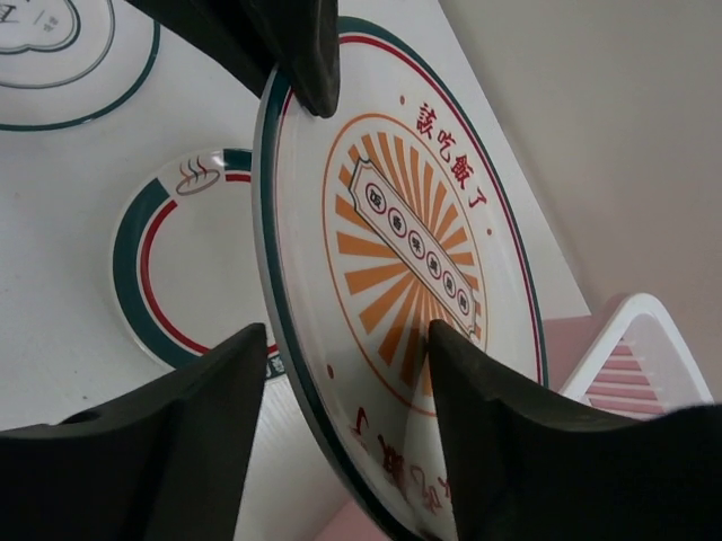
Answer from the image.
Is point (684,240) nearer to the camera than point (450,406), or the other way round?
A: point (450,406) B: point (684,240)
A: point (450,406)
Need the closer of point (564,272) and point (357,442) to the camera.
A: point (564,272) B: point (357,442)
B: point (357,442)
How far does the camera sit from point (493,139)?
A: 50.5 centimetres B: 87.3 centimetres
A: 50.5 centimetres
Need depth of point (203,154) from the camera.
A: 33.4 centimetres B: 72.8 centimetres
A: 33.4 centimetres
How far into the scene is point (96,175), counting from the camera?
A: 52.1 centimetres B: 156.9 centimetres C: 90.4 centimetres D: 30.0 centimetres
D: 30.0 centimetres
What distance separates point (450,406) from point (564,272)?
A: 49.7 centimetres B: 92.2 centimetres
A: 49.7 centimetres
